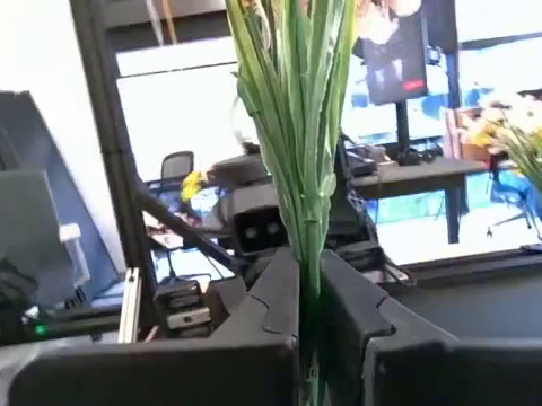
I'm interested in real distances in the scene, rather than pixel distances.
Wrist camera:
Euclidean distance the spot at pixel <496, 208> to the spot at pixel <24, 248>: 347 cm
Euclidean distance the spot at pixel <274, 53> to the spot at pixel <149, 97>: 327 cm
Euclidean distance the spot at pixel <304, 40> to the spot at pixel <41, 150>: 334 cm
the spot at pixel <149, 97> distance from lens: 309 cm
